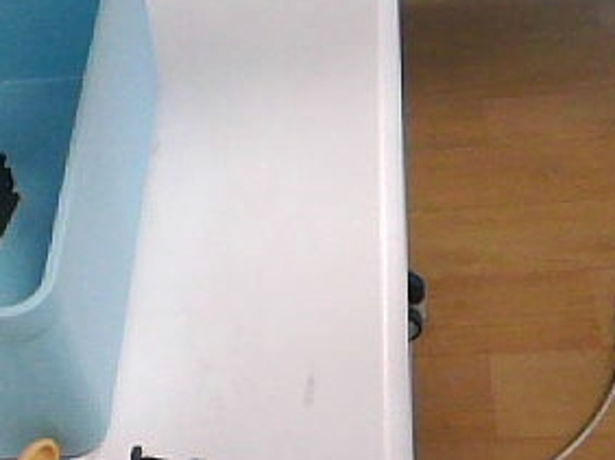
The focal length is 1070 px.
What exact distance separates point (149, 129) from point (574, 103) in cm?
126.6

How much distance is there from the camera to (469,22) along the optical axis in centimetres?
181.8

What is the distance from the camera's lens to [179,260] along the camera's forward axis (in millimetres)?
470

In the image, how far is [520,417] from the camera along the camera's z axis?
1.33 m

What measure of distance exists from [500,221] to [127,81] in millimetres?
1131

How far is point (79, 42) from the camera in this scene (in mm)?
546

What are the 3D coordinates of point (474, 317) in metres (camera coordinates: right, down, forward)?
(0.225, 0.118, 1.430)

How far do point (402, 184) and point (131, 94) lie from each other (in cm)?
12.8

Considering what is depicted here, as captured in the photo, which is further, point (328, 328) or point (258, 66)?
point (258, 66)

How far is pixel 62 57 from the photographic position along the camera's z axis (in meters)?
0.55

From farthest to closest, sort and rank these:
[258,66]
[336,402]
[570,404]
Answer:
[570,404], [258,66], [336,402]

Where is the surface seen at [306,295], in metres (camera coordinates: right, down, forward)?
(0.000, 0.028, 0.451)

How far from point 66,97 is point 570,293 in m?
1.02

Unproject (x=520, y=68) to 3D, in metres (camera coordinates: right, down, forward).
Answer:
(0.343, -0.260, 1.733)

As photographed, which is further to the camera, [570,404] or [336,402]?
[570,404]

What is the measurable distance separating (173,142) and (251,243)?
0.254 ft

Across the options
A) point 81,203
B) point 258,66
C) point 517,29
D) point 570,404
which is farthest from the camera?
point 517,29

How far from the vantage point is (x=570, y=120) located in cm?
164.6

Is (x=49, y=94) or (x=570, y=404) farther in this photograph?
(x=570, y=404)

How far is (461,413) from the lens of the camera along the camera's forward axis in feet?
4.40

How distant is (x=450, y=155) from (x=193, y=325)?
3.998ft

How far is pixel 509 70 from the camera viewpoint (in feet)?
5.68

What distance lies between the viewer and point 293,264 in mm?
462
